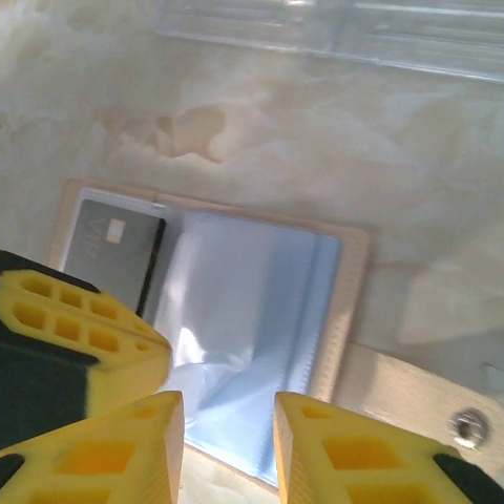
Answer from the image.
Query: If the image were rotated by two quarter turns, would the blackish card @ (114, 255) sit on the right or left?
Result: right
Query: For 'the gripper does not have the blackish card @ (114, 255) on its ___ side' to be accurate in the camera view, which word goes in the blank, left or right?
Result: right
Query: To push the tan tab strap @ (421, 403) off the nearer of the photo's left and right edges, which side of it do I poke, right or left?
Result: left
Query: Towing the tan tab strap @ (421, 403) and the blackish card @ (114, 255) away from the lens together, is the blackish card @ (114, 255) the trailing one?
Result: no
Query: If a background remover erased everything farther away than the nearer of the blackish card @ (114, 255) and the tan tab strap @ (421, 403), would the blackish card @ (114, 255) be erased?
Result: yes
